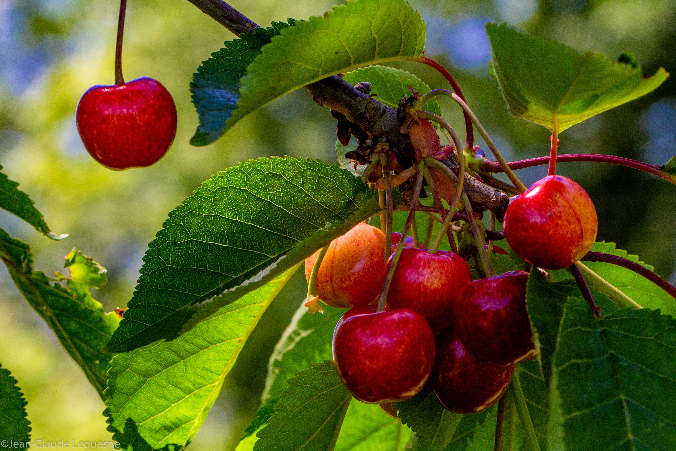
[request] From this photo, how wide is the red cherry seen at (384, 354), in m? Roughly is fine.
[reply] Around 0.02m
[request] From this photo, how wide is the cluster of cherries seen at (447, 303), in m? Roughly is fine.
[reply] Around 0.06m
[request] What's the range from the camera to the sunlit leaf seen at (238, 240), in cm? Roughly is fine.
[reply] Around 19cm
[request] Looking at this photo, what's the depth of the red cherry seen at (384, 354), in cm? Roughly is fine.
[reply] Around 16cm
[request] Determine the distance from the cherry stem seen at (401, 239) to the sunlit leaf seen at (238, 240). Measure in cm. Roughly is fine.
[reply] Around 4cm
